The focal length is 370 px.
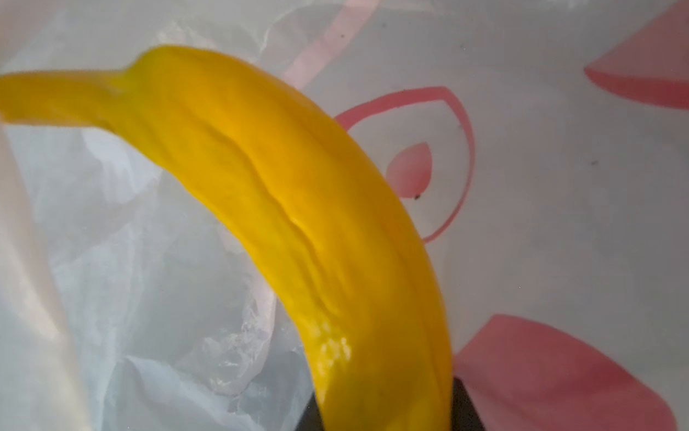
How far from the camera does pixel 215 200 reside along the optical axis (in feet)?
0.243

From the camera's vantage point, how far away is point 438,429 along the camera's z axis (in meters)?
0.073

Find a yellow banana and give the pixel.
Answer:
(311, 225)

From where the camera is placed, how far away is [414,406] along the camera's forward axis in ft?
0.238

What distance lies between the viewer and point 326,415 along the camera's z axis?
2.97 inches

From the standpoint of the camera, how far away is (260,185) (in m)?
0.072
